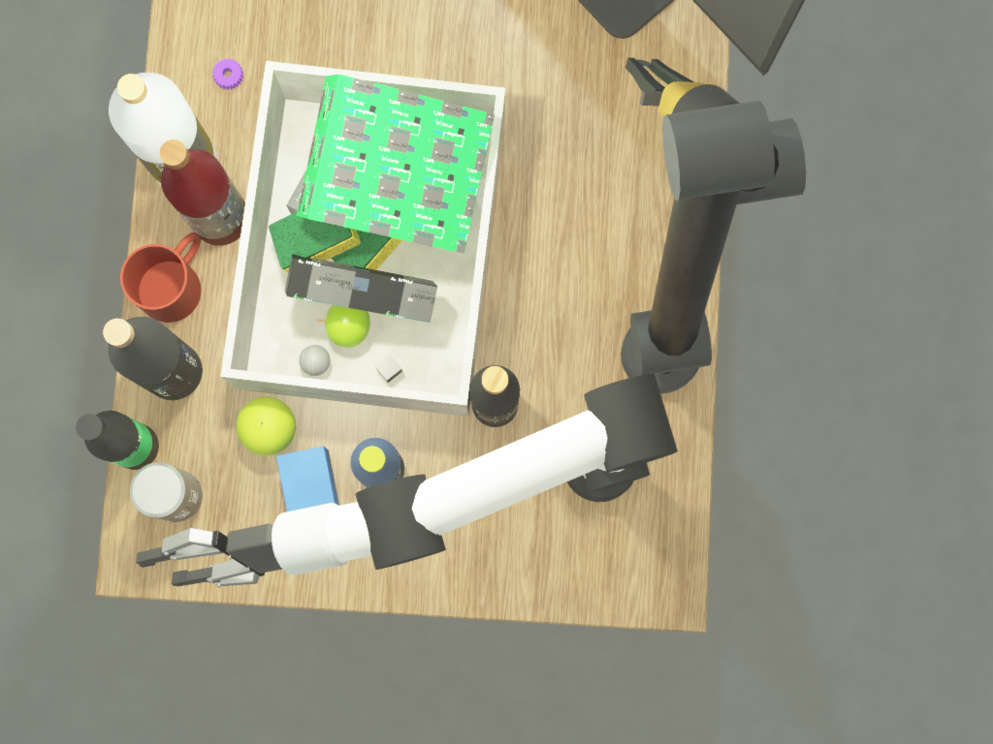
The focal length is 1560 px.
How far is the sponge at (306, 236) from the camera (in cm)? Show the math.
Actual size ≈ 9.0 cm
Opposite edges: (274, 247), (340, 226)
Size in pixels = √((340 - 274)² + (247 - 226)²) = 69 px
Depth = focal length × actual size / size in pixels = 1560 × 9.0 / 69 = 203.5 cm
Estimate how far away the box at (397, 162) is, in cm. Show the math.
Actual size ≈ 20.7 cm
Opposite edges: (312, 143), (479, 181)
Size in pixels = √((479 - 312)² + (181 - 143)²) = 171 px
Depth = focal length × actual size / size in pixels = 1560 × 20.7 / 171 = 188.8 cm
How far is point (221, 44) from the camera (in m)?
2.077
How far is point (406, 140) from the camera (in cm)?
186.7
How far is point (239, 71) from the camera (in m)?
2.057
